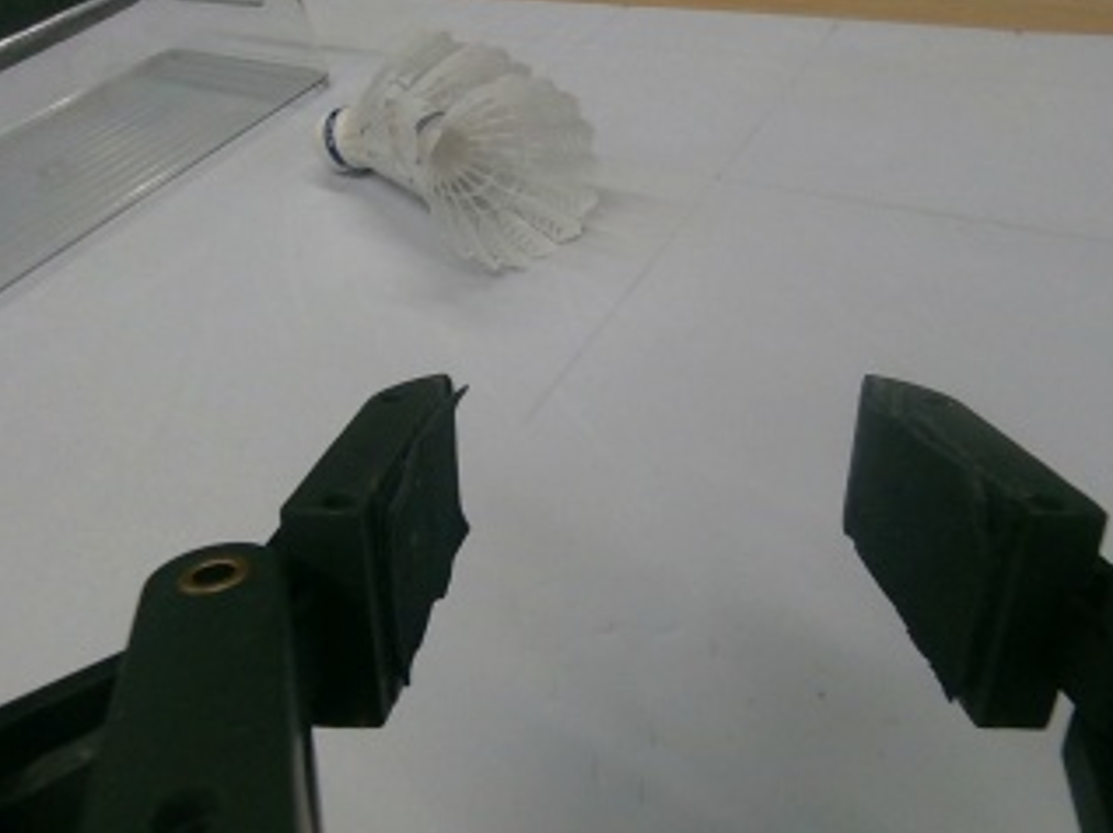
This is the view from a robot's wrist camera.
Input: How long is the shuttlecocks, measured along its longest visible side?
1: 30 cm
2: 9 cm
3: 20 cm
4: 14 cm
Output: 2
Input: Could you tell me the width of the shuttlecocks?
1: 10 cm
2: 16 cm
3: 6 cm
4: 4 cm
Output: 3
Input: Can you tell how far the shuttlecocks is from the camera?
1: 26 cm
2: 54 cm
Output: 1
